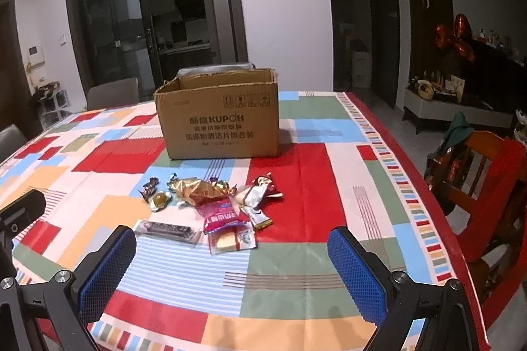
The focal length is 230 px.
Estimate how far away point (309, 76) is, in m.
1.506
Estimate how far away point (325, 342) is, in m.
0.163
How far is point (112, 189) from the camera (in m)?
0.431
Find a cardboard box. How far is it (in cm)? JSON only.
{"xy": [210, 114], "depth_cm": 42.6}
